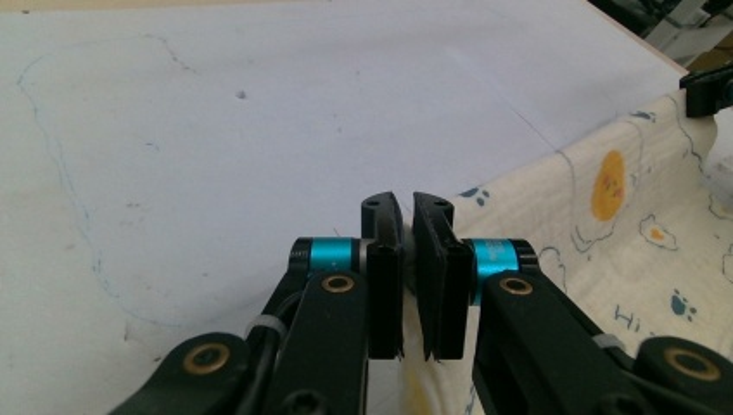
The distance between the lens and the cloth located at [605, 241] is 22 cm.
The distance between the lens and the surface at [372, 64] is 27 cm.
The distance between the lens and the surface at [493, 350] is 7 cm.
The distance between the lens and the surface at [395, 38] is 31 cm.
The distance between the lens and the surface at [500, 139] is 27 cm.
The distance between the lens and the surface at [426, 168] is 22 cm.
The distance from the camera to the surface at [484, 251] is 8 cm.
